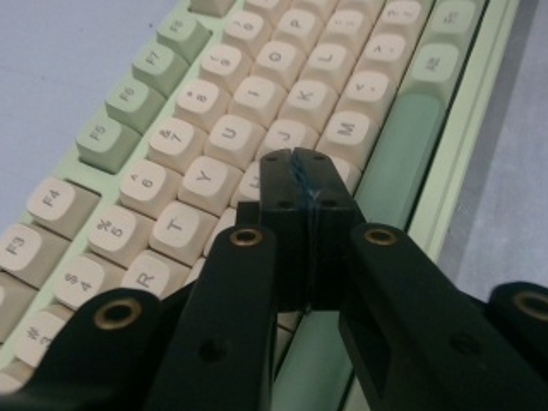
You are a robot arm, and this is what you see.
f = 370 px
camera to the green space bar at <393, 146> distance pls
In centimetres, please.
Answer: 11.9 cm
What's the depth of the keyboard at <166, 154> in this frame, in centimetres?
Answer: 13.0 cm
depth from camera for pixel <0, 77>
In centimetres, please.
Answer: 23.4 cm
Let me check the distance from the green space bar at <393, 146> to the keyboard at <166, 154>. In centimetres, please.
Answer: 7.6 cm
